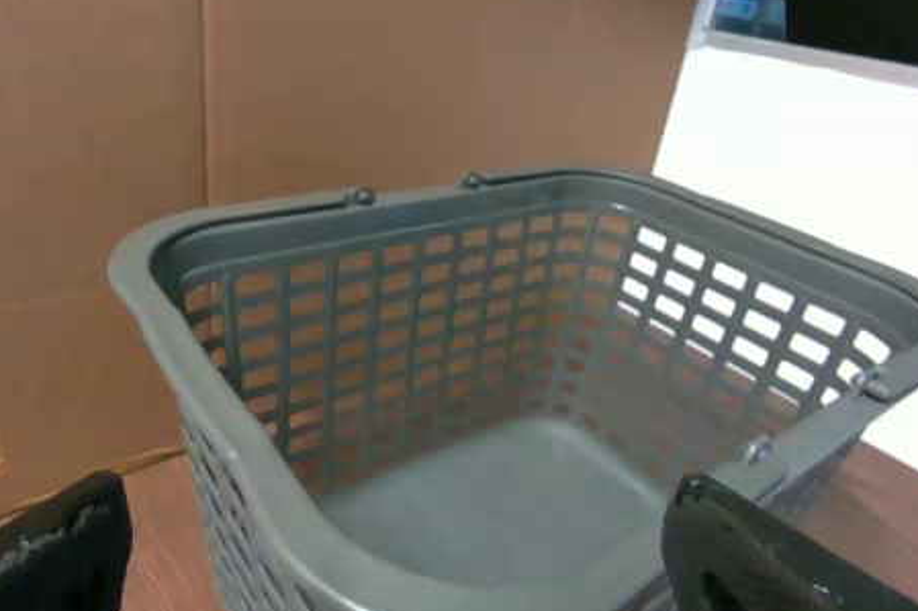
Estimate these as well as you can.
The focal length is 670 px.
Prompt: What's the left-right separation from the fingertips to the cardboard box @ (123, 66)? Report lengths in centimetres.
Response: 17.5 cm to the left.

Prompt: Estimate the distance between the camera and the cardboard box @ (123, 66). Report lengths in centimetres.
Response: ~42.8 cm.

